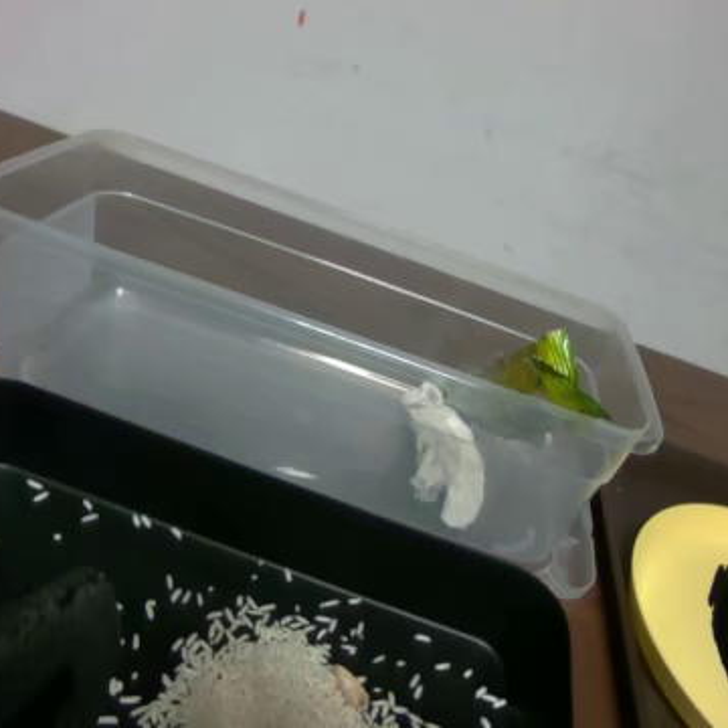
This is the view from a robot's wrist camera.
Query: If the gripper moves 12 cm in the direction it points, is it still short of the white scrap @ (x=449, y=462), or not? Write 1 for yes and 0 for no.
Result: 1
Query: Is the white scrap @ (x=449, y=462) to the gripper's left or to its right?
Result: right
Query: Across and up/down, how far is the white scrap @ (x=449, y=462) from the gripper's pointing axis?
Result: right by 1.7 cm; down by 9.7 cm
